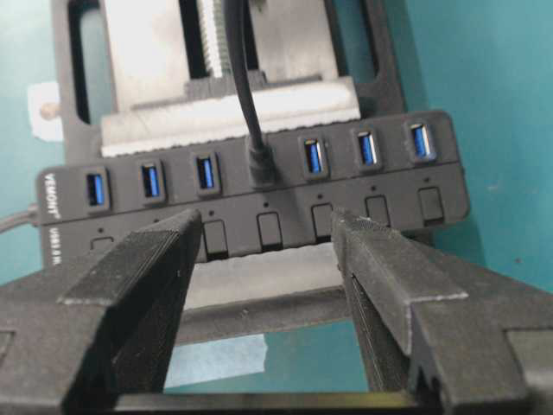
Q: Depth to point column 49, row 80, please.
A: 27.6 cm
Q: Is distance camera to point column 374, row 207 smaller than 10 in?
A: Yes
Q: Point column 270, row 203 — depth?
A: 20.9 cm
